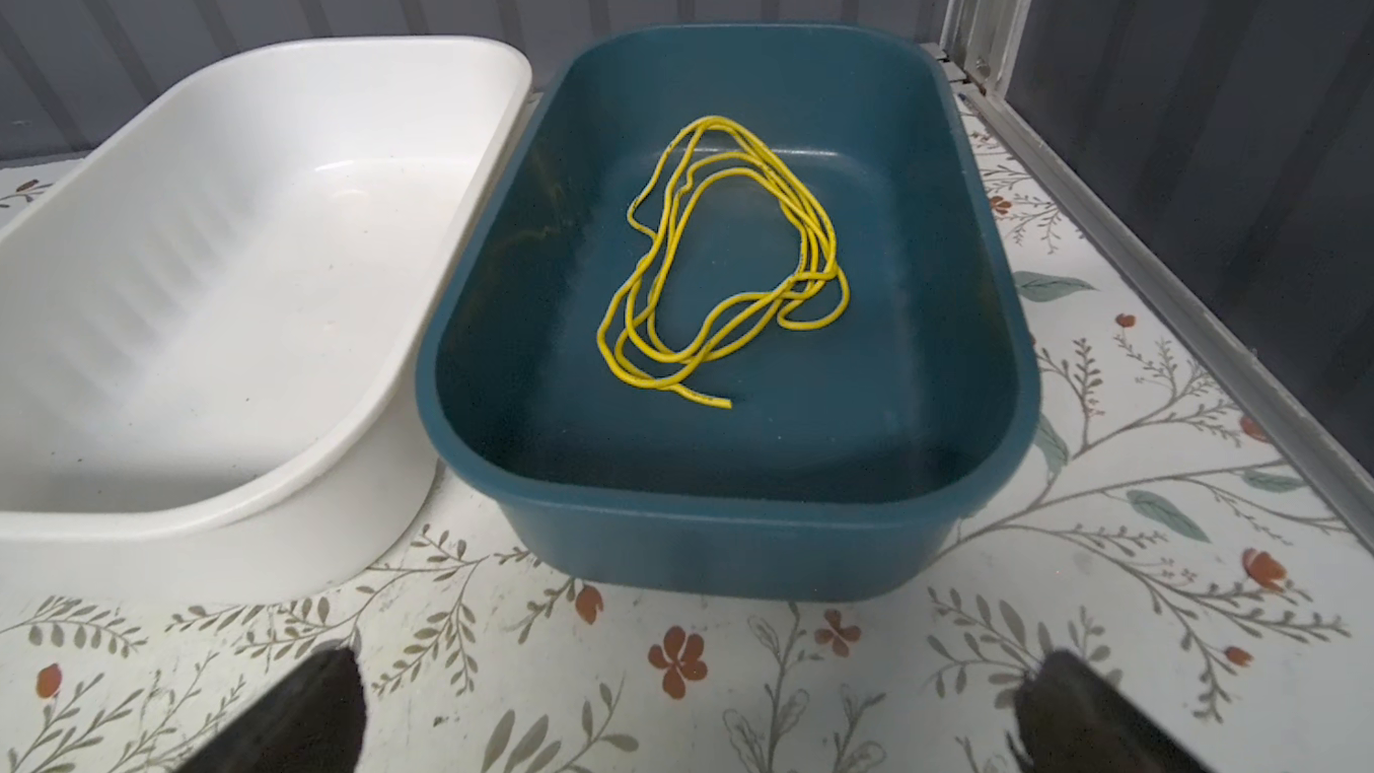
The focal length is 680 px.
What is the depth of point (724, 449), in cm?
23.2
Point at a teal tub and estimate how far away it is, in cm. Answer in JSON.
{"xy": [735, 549], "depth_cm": 16.5}
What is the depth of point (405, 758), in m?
0.179
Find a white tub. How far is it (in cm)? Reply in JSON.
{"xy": [177, 549], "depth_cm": 16.5}
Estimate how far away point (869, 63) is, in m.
0.315
